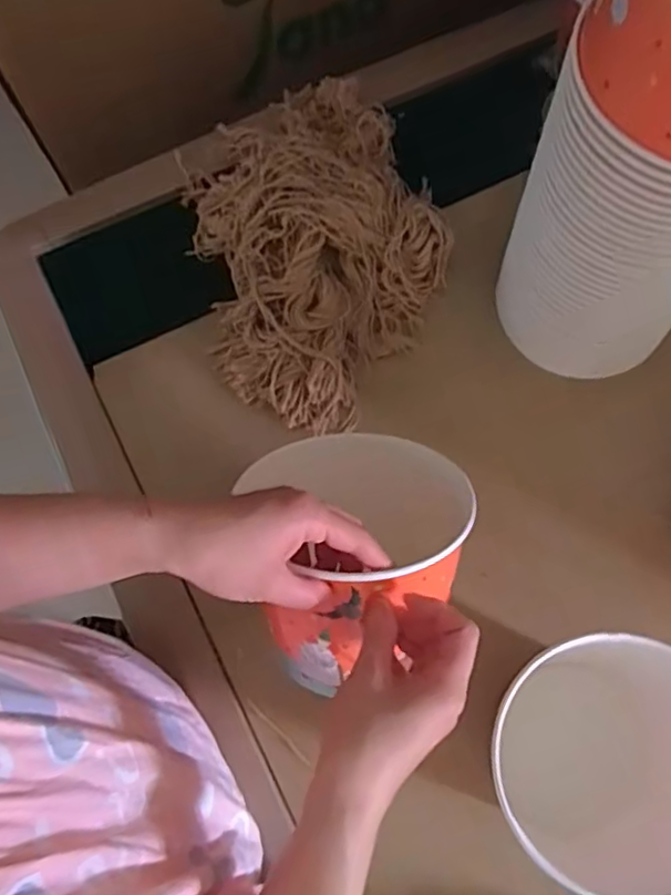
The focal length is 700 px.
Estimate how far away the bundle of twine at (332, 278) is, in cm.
63.8
